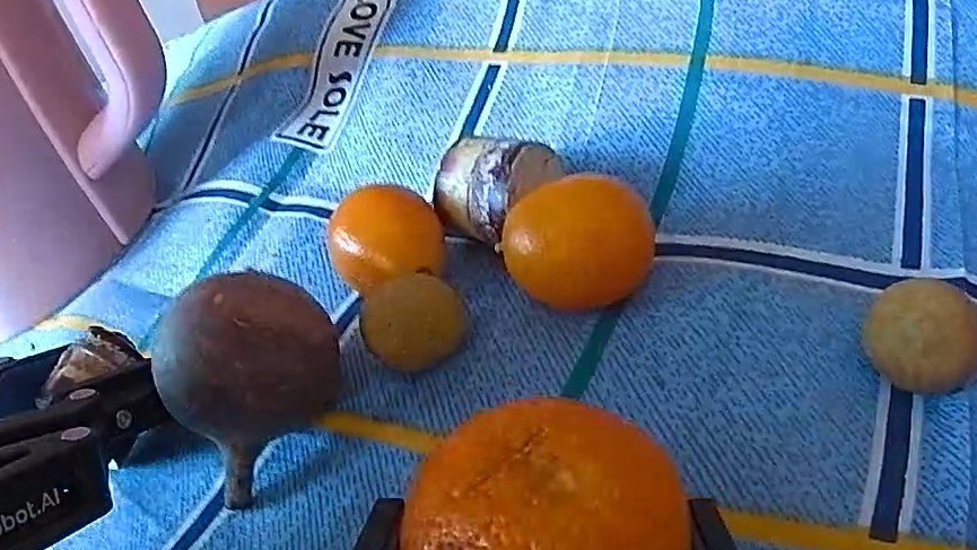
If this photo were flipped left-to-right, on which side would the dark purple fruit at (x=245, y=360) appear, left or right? right
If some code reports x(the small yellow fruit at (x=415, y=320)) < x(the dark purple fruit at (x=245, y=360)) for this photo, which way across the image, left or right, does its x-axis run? left
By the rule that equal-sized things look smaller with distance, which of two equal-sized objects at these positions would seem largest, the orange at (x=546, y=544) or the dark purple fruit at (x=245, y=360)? the orange
